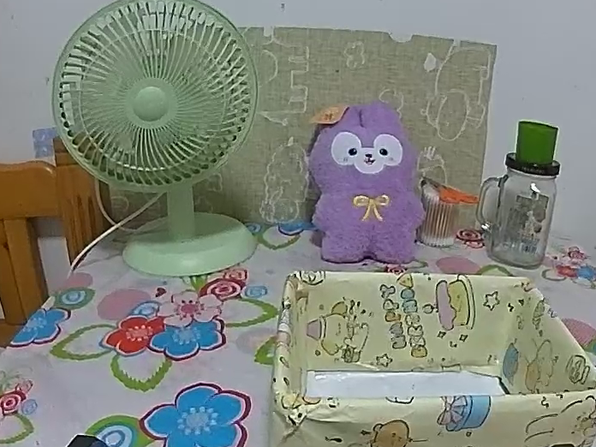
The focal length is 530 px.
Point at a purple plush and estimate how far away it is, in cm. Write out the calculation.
Pixel: (361, 159)
Edge pixels: (318, 188), (416, 180)
Apparent size = √((416 − 318)² + (188 − 180)²) = 98 px
Actual size ≈ 12.4 cm
Distance from the camera = focal length × actual size ÷ apparent size = 530 × 12.4 ÷ 98 = 67.1 cm
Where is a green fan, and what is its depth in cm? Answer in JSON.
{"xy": [152, 86], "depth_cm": 46.3}
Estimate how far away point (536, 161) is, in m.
0.606
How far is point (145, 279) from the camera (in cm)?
60.1
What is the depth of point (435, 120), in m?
0.717
